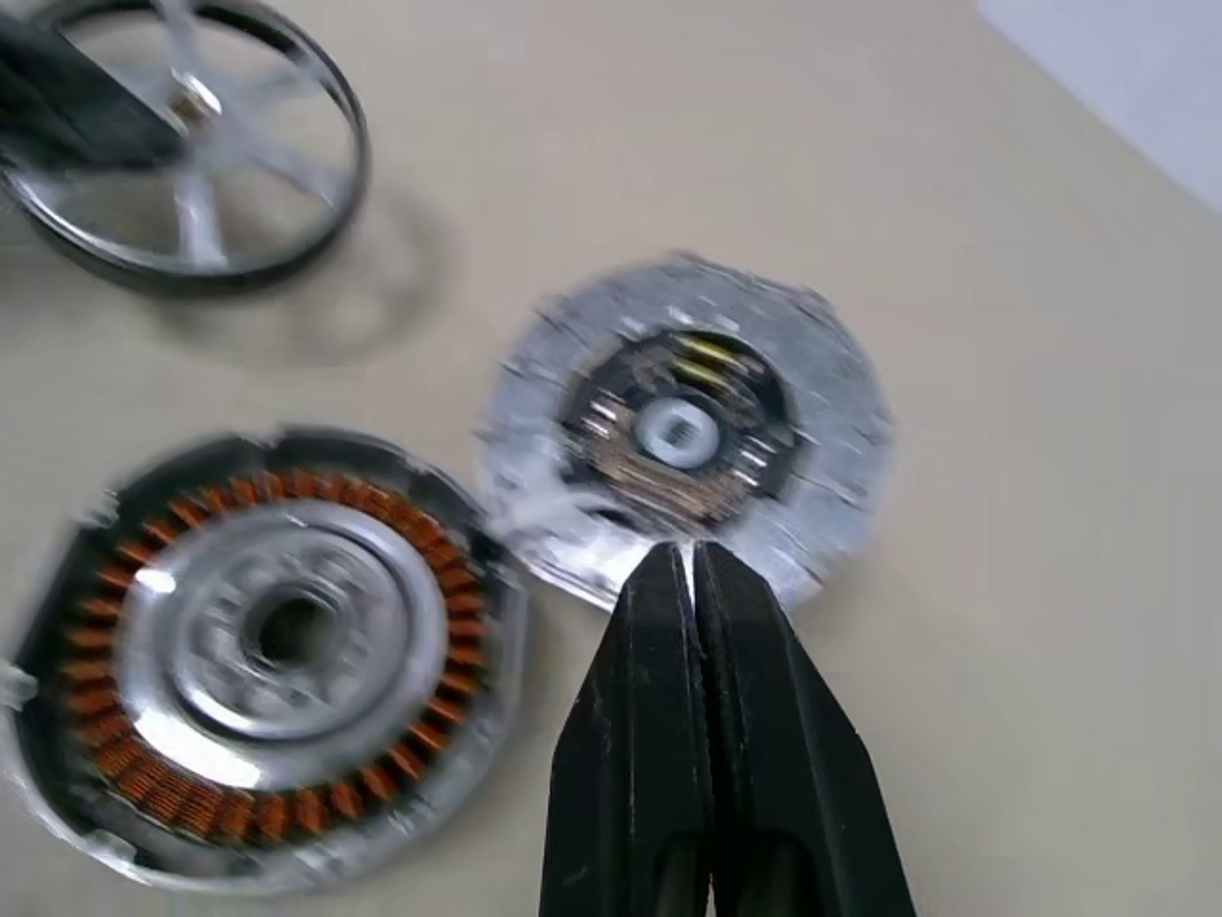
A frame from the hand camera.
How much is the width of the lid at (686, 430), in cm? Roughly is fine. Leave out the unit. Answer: 9
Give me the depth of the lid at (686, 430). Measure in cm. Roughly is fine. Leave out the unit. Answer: 17
